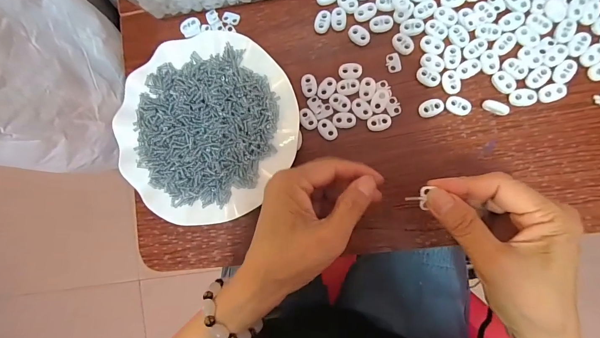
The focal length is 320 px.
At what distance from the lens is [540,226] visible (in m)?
0.205

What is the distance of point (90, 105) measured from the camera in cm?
60.0

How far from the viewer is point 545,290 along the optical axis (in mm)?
194

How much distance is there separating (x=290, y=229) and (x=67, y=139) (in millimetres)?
527

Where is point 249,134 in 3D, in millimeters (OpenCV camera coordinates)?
(-50, -33, 312)

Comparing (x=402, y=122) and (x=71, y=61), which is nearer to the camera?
(x=402, y=122)

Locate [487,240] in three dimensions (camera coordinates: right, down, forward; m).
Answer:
(0.121, 0.047, 0.208)

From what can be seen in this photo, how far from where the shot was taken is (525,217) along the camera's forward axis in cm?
21.1

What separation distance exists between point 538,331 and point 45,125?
0.668m

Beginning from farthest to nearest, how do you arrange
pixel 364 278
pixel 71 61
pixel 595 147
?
pixel 71 61
pixel 364 278
pixel 595 147

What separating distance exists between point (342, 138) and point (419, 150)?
0.243 ft

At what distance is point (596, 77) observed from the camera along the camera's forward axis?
0.289m

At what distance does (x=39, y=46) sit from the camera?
539mm

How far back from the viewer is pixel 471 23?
0.304 meters

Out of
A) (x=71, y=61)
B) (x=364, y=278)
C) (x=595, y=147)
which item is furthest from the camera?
(x=71, y=61)

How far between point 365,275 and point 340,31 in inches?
13.06

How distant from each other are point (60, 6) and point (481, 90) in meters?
0.684

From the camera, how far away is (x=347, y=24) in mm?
324

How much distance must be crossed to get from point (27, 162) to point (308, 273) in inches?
22.27

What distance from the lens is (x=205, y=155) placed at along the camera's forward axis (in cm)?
31.9

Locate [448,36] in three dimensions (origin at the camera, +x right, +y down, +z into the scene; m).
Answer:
(0.141, -0.126, 0.308)

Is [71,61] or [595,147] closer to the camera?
[595,147]
